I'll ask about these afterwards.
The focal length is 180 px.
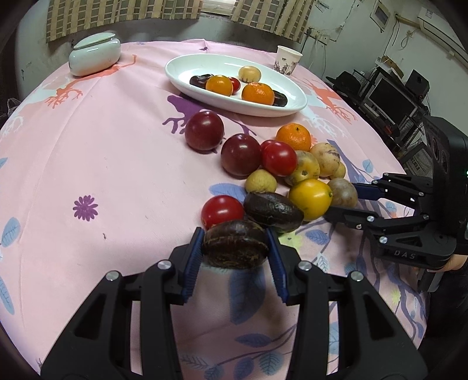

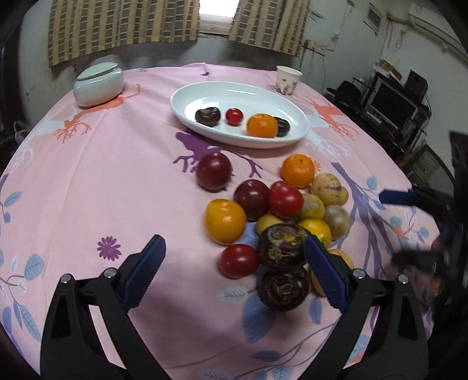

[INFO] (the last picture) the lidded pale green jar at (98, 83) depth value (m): 0.258
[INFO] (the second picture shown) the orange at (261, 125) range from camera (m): 0.239
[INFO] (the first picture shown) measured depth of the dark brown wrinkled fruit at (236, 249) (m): 0.098
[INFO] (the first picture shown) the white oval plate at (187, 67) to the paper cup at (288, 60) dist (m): 0.267
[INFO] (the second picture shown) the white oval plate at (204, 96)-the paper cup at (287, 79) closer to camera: white oval plate
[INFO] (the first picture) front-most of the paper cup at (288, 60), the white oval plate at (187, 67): white oval plate
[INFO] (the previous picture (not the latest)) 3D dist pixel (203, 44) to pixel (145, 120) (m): 0.461
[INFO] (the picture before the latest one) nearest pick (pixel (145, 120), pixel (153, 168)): pixel (153, 168)
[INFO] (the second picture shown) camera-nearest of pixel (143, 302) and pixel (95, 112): pixel (143, 302)
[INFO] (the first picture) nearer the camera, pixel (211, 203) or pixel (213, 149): pixel (211, 203)
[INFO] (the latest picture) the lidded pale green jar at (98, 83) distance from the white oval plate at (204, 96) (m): 0.249
